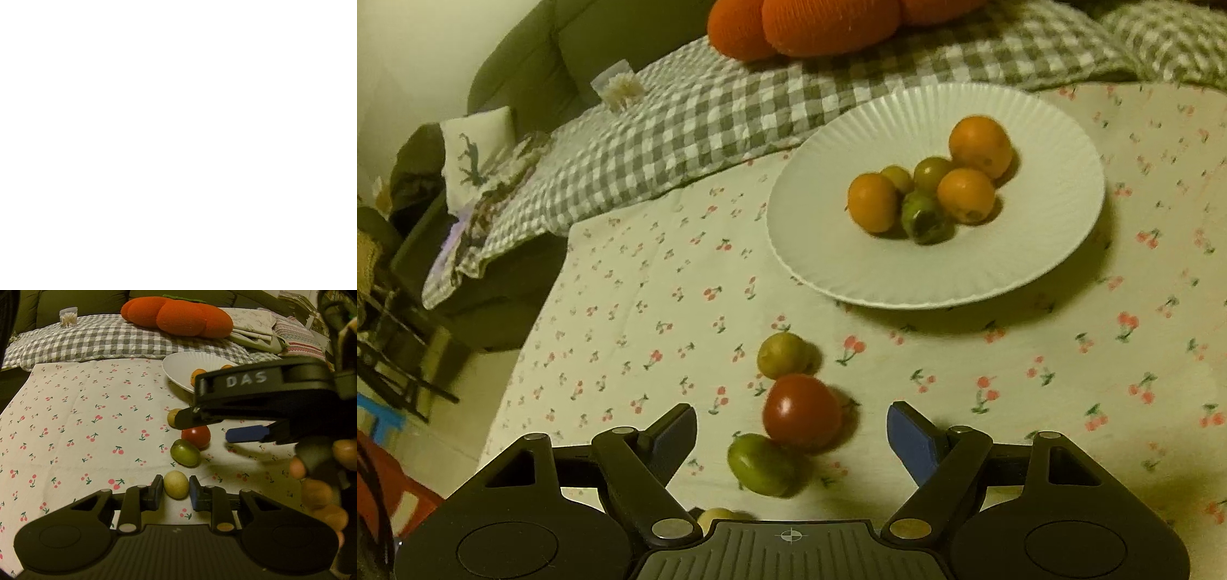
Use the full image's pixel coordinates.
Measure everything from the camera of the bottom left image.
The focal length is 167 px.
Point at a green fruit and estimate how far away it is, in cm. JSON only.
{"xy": [185, 455], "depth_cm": 18.2}
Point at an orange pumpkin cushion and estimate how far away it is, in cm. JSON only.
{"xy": [178, 316], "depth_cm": 32.7}
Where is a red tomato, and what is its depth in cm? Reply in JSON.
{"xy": [196, 436], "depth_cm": 19.9}
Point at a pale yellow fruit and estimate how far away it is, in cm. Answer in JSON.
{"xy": [176, 484], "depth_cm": 14.9}
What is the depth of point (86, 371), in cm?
31.1
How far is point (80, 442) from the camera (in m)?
0.191
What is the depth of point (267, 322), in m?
0.503
